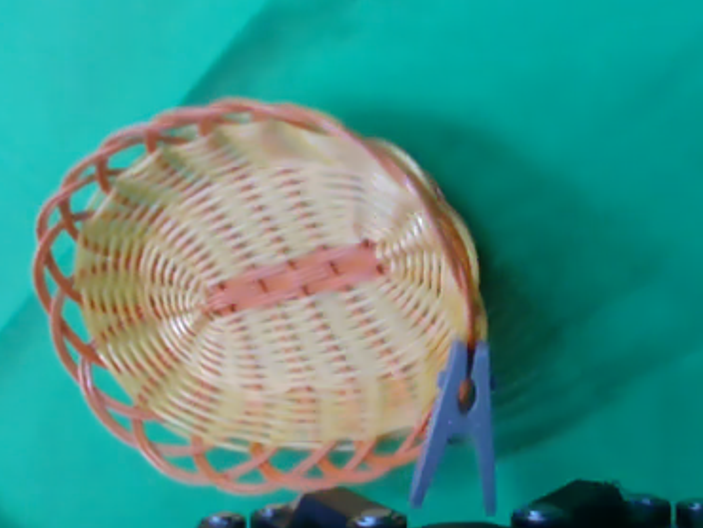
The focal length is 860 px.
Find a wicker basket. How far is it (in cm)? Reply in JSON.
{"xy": [263, 301], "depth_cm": 34.2}
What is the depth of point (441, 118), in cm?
29.9
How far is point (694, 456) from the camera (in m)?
0.298
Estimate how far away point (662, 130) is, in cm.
26.6
